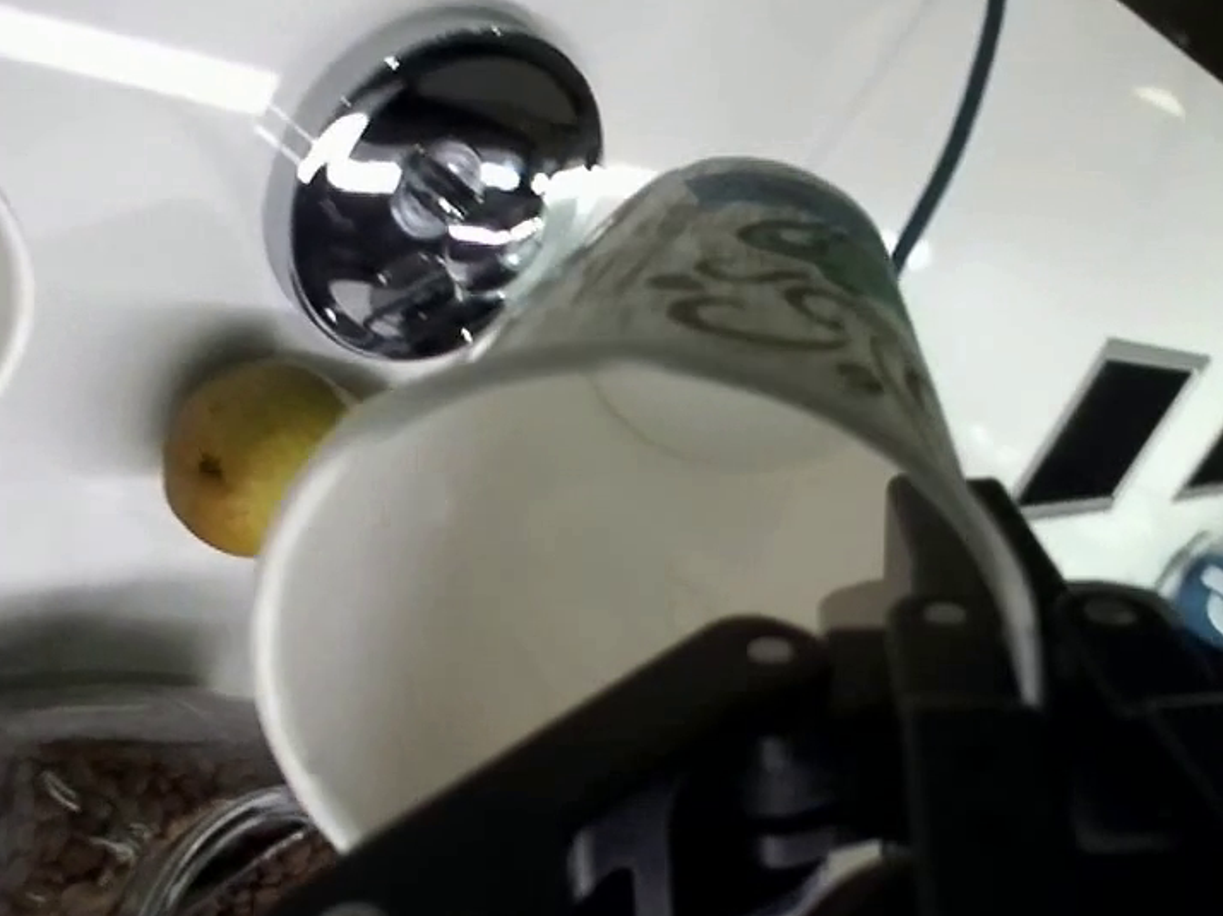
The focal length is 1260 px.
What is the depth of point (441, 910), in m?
0.09
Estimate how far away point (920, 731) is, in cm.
10.0
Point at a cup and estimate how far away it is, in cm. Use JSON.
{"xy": [602, 492], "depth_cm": 21.5}
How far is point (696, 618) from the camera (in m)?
0.21
